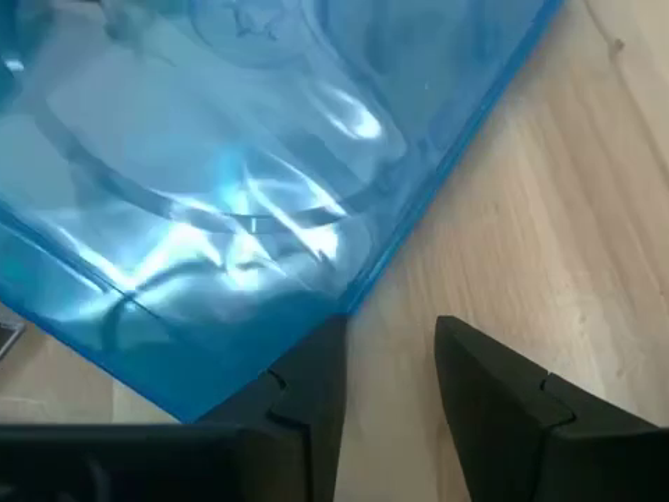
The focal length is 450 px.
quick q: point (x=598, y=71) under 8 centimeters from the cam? No
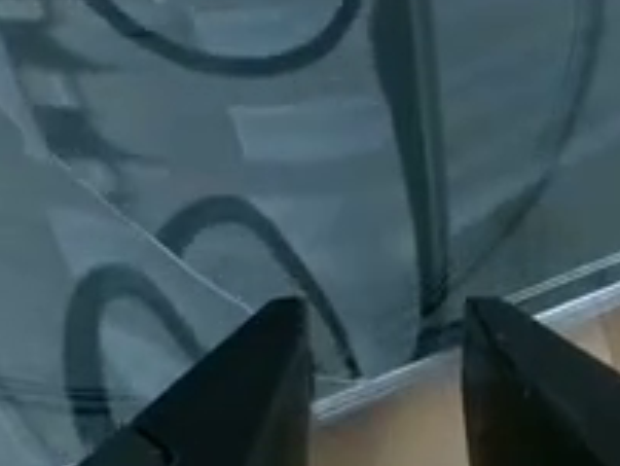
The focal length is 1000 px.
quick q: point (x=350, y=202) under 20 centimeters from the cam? Yes
